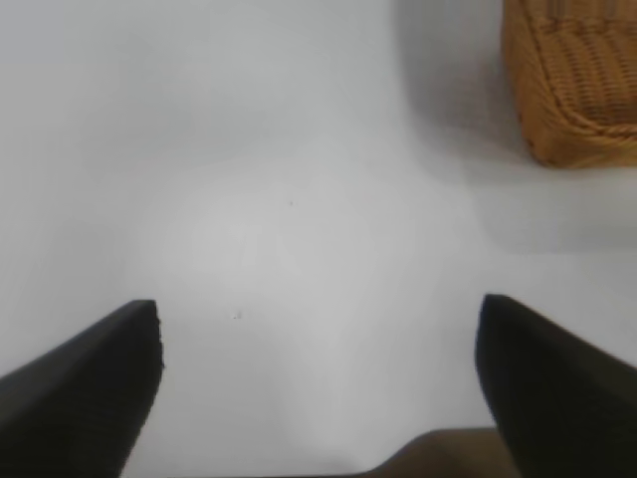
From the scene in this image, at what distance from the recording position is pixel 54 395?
78 mm

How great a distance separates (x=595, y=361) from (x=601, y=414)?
14mm

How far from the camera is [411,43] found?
17.92 inches

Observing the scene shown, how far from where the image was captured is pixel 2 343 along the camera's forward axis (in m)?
0.340

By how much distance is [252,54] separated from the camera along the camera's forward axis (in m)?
0.443

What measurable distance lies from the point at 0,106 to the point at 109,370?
40.2 centimetres

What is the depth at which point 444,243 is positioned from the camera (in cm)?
38.1

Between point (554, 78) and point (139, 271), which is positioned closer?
point (139, 271)

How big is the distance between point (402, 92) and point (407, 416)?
25.7 centimetres

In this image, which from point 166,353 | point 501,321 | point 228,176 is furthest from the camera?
point 228,176

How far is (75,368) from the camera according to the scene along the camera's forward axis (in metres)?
0.086

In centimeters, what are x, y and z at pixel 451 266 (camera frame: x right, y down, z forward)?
(9.2, 3.0, 37.4)

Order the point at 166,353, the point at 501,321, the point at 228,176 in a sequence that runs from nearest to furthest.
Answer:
1. the point at 501,321
2. the point at 166,353
3. the point at 228,176

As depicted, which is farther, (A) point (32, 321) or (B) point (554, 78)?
(B) point (554, 78)

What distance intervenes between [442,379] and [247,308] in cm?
14.0

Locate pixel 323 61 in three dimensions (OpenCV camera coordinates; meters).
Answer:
(-0.001, -0.141, 0.444)

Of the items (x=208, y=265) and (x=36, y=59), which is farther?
(x=36, y=59)

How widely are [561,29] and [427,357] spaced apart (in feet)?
1.007

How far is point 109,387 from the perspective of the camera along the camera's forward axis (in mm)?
98

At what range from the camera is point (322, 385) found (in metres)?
0.337

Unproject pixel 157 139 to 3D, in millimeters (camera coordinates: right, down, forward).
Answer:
(-132, -68, 406)

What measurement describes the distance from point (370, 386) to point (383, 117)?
214mm

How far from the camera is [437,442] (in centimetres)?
32.7
